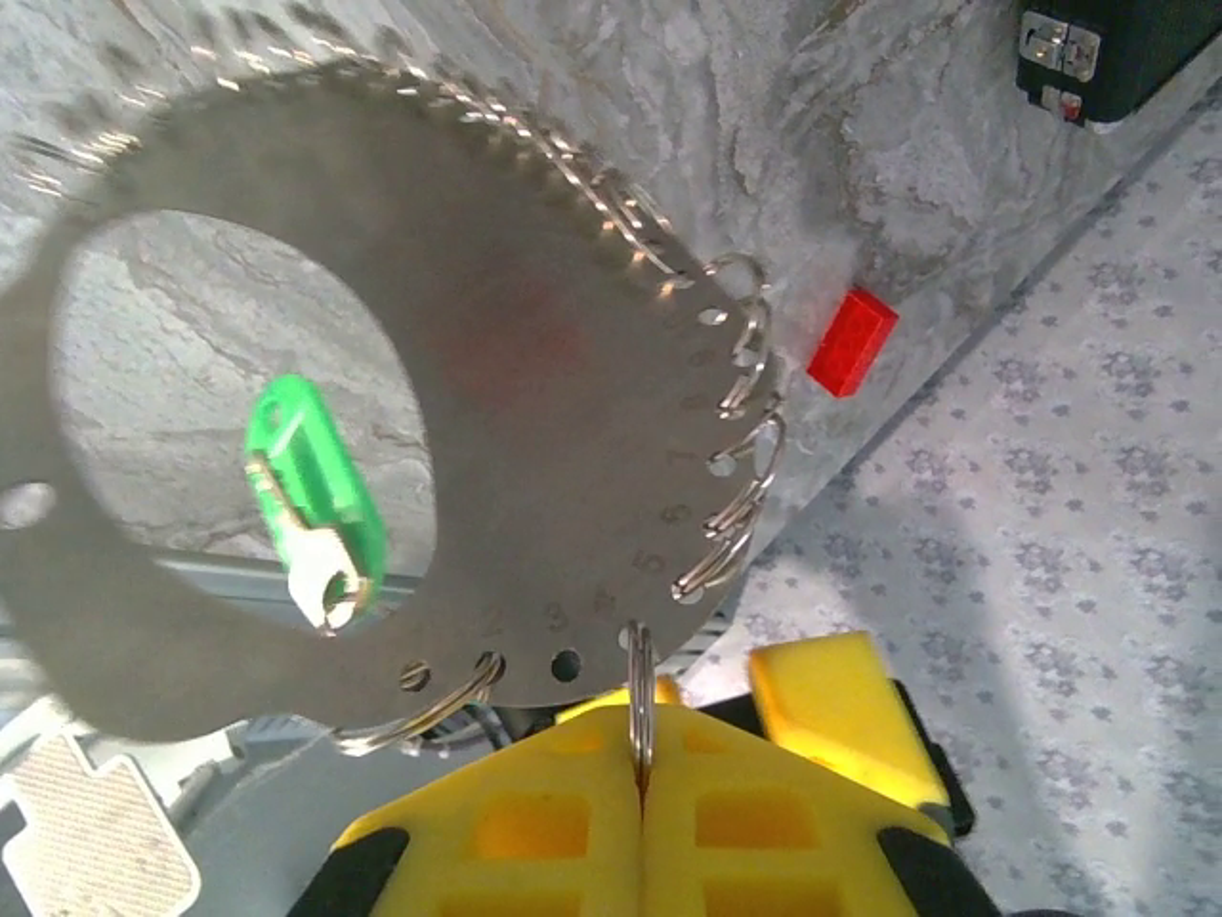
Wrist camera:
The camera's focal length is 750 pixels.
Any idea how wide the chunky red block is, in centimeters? 3.6 centimetres
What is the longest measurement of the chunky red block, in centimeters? 6.6 centimetres
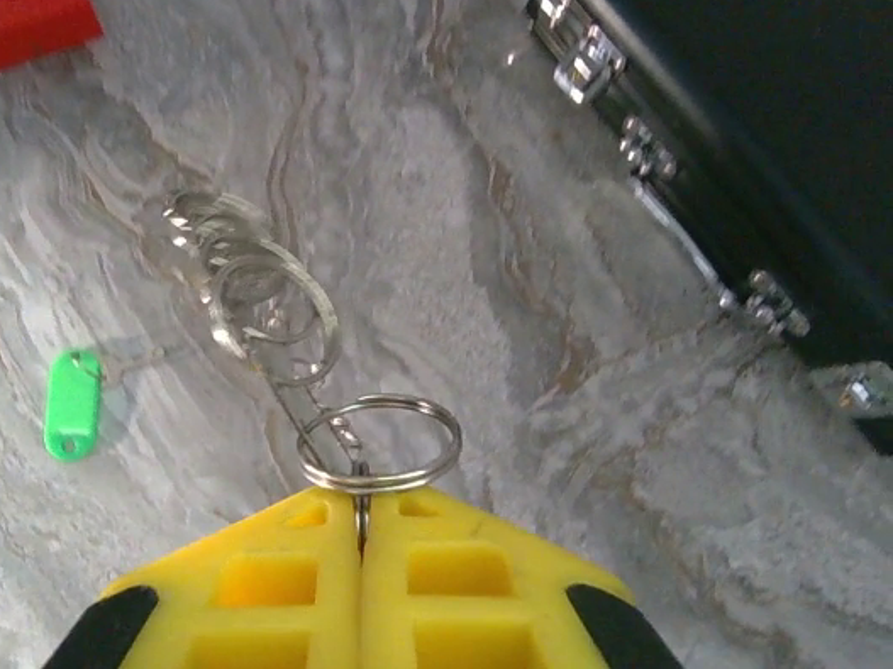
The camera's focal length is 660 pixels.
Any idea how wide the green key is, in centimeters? 2.4 centimetres
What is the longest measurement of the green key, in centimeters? 4.9 centimetres
